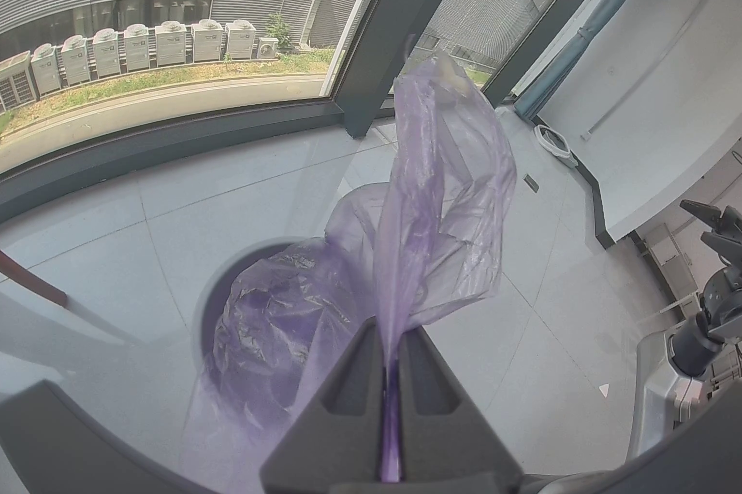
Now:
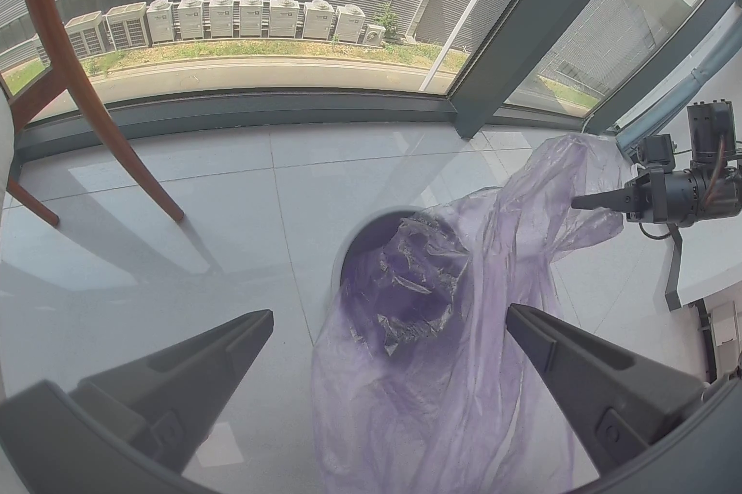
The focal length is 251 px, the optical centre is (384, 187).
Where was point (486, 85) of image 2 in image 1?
[366, 78]
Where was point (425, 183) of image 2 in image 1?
[318, 196]
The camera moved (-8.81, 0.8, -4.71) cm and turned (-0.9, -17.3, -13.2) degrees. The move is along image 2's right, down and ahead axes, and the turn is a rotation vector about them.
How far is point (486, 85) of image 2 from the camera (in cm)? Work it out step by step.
In image 1: (366, 78)
Lens distortion: too large to triangulate
Depth by eye: about 72.9 cm
